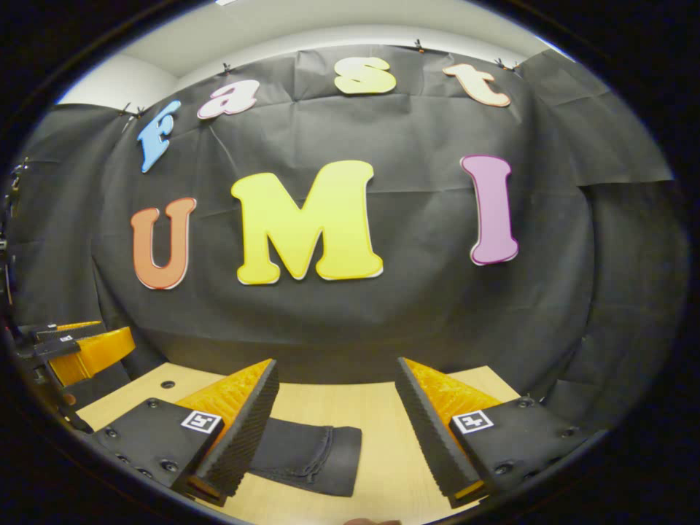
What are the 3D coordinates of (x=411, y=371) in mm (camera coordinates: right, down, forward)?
(36, 70, 118)

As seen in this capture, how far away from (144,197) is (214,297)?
602 millimetres

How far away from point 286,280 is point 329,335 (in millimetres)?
212

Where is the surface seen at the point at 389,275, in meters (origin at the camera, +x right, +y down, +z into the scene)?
(0.104, 0.040, 0.609)

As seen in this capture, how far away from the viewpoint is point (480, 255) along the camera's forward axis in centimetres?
56.5

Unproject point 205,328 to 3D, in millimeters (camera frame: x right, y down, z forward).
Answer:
(-463, 240, 632)

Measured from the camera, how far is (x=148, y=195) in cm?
64.8

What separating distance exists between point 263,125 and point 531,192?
0.887 meters

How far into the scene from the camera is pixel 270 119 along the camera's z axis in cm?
62.9

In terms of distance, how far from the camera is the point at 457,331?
605 mm

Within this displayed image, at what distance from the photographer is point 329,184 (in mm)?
621

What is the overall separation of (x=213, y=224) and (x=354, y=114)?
23.68 inches

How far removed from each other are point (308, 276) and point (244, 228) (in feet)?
0.817

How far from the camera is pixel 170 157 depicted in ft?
2.119

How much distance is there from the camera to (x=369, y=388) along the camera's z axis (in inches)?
24.96

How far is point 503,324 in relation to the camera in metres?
0.579

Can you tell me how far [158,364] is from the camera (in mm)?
670

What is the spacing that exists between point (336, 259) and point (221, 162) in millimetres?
532
